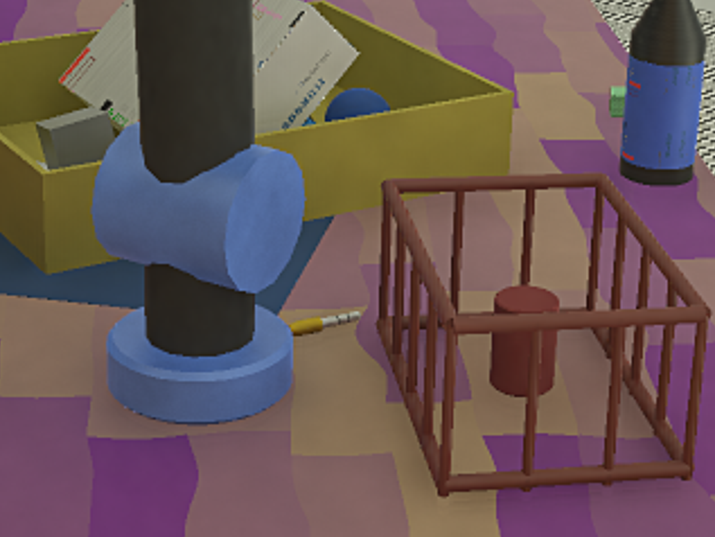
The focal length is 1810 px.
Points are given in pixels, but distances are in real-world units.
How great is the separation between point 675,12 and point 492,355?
0.42 m

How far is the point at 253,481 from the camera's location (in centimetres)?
103.2

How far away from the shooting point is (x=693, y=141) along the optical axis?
4.818ft

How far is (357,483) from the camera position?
1.03 metres

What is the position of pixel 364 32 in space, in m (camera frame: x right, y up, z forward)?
(0.006, 0.211, 1.615)

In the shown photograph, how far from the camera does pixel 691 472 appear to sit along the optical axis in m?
1.04

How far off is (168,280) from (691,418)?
316 millimetres

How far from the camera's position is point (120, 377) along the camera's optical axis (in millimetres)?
1097

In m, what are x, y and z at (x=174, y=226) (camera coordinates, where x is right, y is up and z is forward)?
(-0.105, 0.024, 1.048)

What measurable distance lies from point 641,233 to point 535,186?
0.10m

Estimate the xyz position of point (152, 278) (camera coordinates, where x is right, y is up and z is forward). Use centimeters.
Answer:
(-12.2, -0.6, 108.7)

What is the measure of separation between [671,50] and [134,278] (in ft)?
1.53

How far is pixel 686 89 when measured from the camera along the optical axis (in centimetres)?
144.0

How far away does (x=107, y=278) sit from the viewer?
1277 millimetres

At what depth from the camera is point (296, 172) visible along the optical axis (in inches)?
42.76

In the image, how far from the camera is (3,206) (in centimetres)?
133.0
